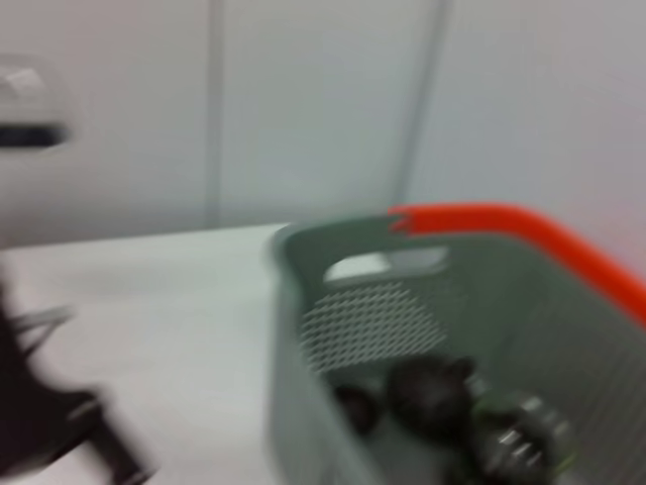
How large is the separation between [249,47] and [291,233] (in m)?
0.326

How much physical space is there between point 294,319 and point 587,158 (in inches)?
11.32

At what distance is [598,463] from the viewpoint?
1.599 ft

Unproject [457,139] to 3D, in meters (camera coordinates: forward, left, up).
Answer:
(0.675, -0.142, 0.117)

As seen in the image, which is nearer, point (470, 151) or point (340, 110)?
point (470, 151)

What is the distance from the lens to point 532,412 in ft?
1.609

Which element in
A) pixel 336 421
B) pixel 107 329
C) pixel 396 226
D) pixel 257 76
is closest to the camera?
pixel 336 421

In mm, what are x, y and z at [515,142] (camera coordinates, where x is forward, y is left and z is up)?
(585, -177, 98)

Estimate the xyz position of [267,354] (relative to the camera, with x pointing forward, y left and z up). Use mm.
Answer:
(586, 58, -104)

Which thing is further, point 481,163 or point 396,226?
point 481,163

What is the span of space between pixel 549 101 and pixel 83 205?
1.675ft

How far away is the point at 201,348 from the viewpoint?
579mm

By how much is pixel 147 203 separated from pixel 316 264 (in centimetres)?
35.1

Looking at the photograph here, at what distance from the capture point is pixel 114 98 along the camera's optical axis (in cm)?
64.9

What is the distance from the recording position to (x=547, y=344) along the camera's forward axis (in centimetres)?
51.4

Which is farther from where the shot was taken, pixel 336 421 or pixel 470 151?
pixel 470 151

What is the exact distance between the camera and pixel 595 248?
49.9 cm

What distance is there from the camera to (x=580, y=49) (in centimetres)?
50.6

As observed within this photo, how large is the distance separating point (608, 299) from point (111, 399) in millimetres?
402

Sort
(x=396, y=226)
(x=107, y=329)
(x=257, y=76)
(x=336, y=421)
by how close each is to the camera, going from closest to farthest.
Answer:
1. (x=336, y=421)
2. (x=396, y=226)
3. (x=107, y=329)
4. (x=257, y=76)

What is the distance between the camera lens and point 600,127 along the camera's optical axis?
488 millimetres

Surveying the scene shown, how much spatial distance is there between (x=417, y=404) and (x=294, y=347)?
178mm

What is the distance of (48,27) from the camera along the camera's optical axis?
1.929 ft
